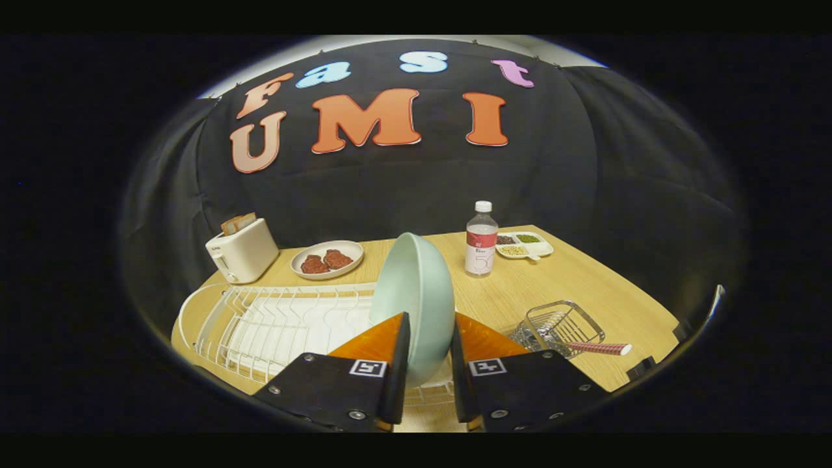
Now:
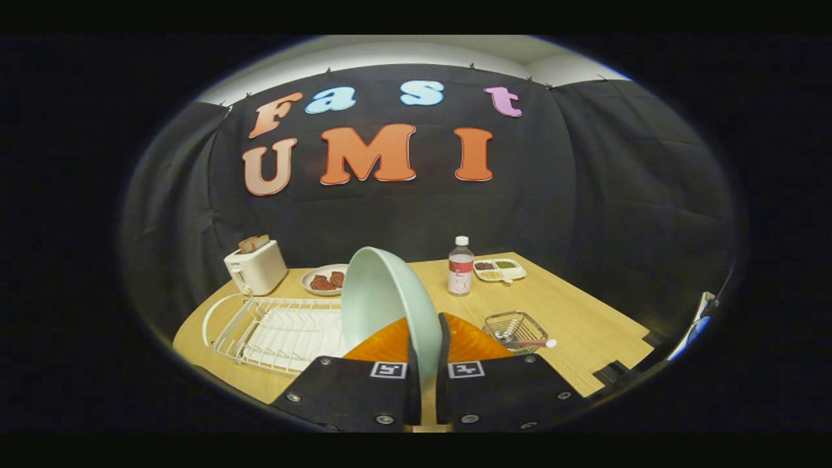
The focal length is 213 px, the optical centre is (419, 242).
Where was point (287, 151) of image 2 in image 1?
[276, 125]
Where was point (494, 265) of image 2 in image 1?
[515, 239]
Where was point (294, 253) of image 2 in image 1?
[286, 231]
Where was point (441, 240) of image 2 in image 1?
[451, 211]
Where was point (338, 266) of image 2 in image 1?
[336, 244]
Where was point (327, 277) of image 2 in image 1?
[321, 256]
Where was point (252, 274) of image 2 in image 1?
[235, 259]
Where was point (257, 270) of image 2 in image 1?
[240, 254]
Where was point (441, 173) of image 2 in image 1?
[450, 137]
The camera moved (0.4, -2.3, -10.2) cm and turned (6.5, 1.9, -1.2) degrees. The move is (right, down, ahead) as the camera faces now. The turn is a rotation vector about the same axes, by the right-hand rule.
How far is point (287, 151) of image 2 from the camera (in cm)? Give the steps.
Same point in image 1: (276, 125)
Lens distortion: too large to triangulate
Depth ≈ 62.0 cm
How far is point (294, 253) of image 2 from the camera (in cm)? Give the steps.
Same point in image 1: (286, 231)
Lens distortion: too large to triangulate
Depth ≈ 75.5 cm
